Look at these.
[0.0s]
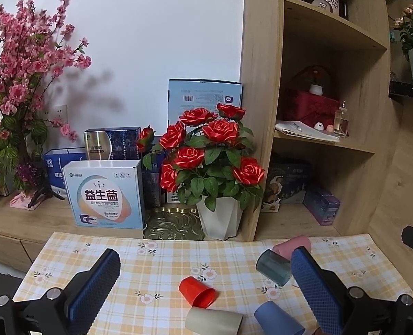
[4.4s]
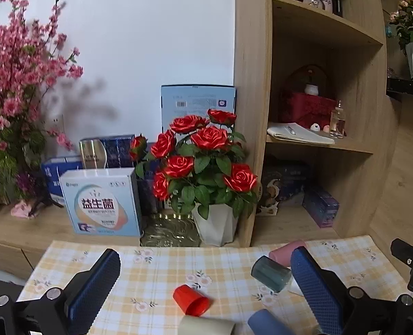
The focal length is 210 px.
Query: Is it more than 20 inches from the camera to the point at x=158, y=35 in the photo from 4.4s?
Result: yes
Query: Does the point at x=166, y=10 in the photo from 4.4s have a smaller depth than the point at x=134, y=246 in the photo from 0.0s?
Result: no
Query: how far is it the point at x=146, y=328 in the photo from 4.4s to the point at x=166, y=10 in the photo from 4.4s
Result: 41.7 inches
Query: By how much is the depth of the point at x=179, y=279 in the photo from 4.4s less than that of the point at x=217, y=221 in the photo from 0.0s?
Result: 4.9 inches
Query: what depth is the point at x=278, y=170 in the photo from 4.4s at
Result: 30.7 inches
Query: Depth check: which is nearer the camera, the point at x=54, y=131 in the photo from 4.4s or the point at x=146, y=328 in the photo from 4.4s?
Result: the point at x=146, y=328 in the photo from 4.4s
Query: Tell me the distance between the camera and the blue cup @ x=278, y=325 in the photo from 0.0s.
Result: 11.9 inches
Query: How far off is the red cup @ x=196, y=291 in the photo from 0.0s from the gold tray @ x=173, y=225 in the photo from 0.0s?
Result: 14.7 inches
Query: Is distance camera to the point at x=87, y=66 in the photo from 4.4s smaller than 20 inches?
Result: no
